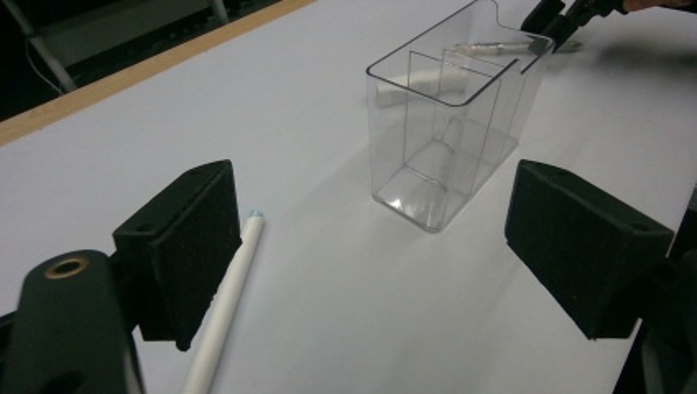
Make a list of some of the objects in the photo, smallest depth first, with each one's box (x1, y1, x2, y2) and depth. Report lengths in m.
1. white cylinder: [182, 210, 265, 394]; 0.187 m
2. clear plastic container: [367, 0, 554, 231]; 0.238 m

